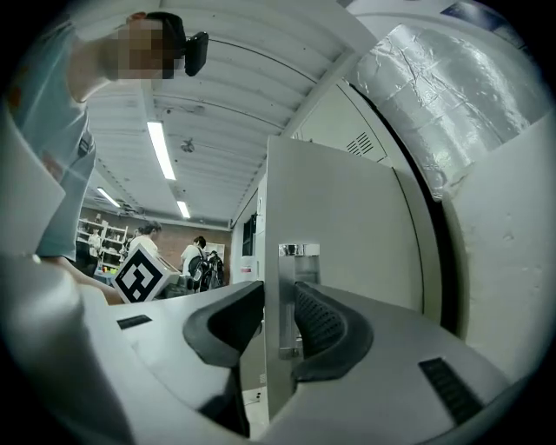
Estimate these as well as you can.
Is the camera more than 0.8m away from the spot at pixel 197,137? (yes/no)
yes

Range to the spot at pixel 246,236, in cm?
456.9

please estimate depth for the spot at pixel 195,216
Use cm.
467.5

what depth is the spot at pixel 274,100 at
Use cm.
125.3

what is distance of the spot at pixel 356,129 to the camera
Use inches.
11.4

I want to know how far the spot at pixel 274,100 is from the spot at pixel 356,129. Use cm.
155.5

